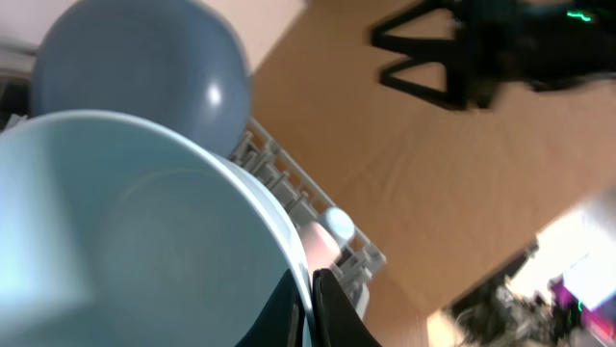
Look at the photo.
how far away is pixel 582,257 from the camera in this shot roughly 90.6 inches
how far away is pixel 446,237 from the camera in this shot roughly 30.9 inches
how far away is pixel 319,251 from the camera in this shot roughly 15.1 inches
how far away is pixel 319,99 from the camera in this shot roughly 31.6 inches
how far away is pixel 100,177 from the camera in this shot roughly 4.6 inches
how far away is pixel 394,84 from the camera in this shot roughly 11.5 inches
